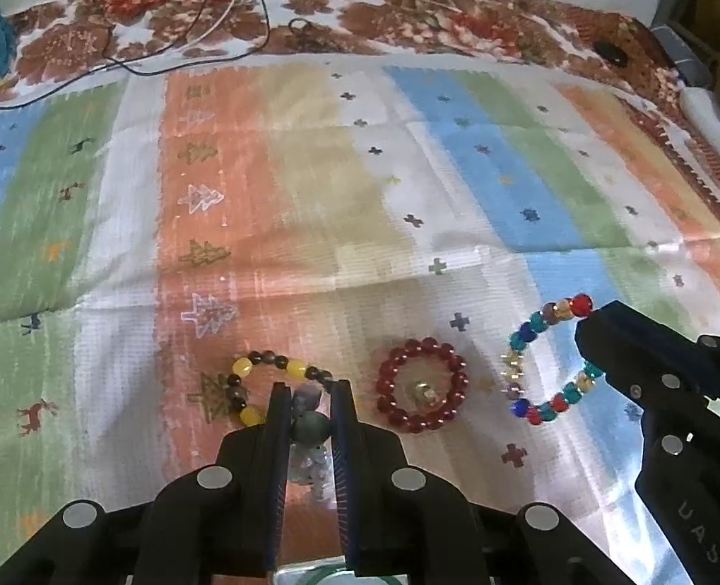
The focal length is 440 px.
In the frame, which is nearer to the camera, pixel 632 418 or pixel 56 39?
pixel 632 418

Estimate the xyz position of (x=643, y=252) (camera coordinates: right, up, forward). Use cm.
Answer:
(34.9, 4.7, 44.8)

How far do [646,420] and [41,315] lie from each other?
379mm

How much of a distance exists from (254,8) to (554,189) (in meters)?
0.595

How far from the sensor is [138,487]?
224 millimetres

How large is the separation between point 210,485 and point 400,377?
0.244 m

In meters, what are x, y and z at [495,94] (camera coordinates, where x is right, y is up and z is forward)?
(0.221, 0.309, 0.613)

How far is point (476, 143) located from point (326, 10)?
422mm

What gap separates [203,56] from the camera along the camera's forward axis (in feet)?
1.812

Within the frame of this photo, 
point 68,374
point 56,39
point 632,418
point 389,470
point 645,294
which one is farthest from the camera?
point 56,39

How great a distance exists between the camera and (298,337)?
1.037ft

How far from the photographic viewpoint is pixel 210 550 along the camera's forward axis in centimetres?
6.3

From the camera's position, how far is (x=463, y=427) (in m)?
0.294

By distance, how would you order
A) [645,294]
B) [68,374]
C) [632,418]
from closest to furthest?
[68,374], [632,418], [645,294]

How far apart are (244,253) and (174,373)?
12.1 centimetres

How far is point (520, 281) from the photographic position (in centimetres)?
37.4

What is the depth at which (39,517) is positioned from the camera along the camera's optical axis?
7.64 inches

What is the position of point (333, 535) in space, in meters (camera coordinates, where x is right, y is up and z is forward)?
(-0.013, -0.150, 0.239)

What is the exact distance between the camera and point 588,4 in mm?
891

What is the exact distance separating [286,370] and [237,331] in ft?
0.157

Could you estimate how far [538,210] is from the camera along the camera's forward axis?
17.68 inches

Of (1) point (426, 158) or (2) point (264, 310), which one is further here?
(1) point (426, 158)

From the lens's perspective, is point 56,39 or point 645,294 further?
point 56,39
